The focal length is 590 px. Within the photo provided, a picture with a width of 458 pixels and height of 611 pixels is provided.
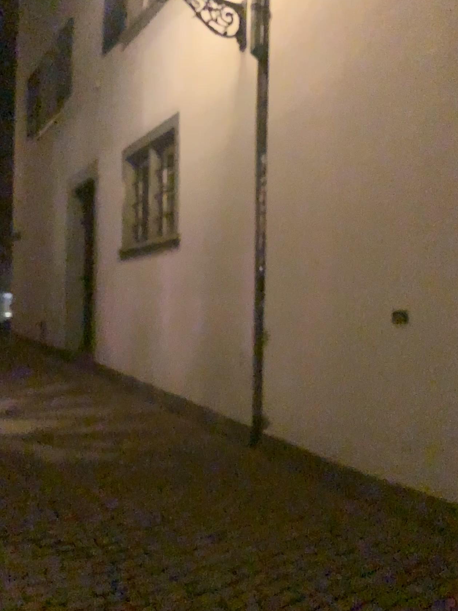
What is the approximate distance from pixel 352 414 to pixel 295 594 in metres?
1.39

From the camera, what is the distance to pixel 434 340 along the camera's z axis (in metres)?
3.39

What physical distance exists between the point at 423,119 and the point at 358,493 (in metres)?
2.39

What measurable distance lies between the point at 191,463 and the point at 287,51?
3.31m

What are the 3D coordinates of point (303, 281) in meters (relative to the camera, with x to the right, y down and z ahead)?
(0.56, -0.18, 4.40)

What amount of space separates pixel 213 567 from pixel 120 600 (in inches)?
21.0

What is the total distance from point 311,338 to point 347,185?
111 cm

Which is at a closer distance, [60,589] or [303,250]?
[60,589]

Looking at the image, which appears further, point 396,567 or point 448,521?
point 448,521

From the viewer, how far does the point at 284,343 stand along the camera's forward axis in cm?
460

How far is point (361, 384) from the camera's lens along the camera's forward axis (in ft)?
12.6

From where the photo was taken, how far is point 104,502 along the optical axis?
3.74 metres

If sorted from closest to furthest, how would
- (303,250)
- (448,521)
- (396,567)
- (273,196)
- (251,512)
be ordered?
(396,567)
(448,521)
(251,512)
(303,250)
(273,196)

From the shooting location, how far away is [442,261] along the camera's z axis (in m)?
3.36

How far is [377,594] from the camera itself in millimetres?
2781

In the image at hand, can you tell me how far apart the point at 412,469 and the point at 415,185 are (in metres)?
1.69

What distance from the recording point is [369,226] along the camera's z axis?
3.85 metres

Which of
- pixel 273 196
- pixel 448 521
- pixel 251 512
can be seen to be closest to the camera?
pixel 448 521

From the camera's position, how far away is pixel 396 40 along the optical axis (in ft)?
12.1

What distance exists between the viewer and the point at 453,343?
3294 mm

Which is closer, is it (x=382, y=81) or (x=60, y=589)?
(x=60, y=589)

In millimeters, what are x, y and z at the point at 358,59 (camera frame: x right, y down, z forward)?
(873, -1660, 3978)

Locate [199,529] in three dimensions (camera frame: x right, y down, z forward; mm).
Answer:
(-169, 1300, 3424)
